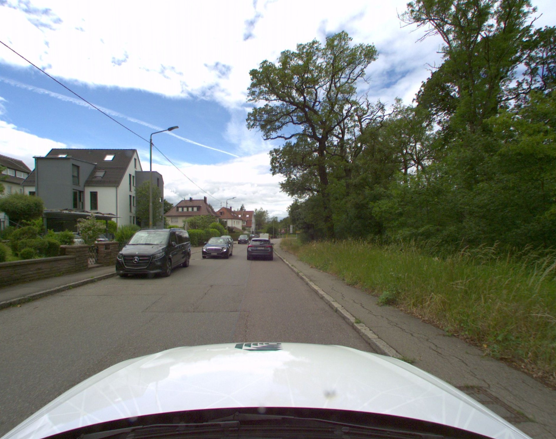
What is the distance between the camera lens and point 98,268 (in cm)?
1125

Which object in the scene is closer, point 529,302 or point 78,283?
point 529,302

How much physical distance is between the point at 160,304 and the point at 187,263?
7.74 m

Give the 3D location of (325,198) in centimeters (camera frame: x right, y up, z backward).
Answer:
(446, 189, -2787)

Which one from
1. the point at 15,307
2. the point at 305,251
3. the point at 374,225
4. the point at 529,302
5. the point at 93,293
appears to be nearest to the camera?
the point at 529,302

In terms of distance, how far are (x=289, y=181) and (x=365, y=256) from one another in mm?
22683

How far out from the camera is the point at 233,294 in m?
7.34

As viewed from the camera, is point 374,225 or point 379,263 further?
point 374,225

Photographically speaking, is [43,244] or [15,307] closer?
[15,307]

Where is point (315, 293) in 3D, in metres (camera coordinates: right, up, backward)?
(1.01, -2.02, -7.80)

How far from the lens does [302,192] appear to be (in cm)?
2902

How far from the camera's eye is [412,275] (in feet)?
19.5

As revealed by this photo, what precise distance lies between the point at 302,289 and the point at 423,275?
11.4 ft

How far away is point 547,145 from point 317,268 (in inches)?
327

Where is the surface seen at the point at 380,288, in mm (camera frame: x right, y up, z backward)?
(2545, -1726, -7283)

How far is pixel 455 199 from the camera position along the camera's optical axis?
12.6 metres

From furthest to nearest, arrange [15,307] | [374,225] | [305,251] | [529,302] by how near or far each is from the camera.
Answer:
[374,225] → [305,251] → [15,307] → [529,302]

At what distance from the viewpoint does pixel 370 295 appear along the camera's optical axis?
702 centimetres

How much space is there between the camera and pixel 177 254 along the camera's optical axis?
11.5 metres

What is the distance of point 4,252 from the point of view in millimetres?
7821

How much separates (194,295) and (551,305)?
658cm

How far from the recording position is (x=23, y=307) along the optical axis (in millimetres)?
5712

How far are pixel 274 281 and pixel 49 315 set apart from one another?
6246mm
